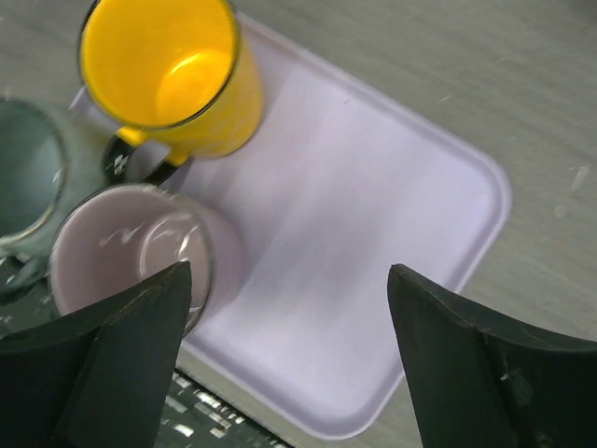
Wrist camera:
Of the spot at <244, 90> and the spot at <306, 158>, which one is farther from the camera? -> the spot at <306, 158>
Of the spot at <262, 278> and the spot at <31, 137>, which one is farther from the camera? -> the spot at <262, 278>
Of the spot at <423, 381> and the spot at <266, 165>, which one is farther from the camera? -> the spot at <266, 165>
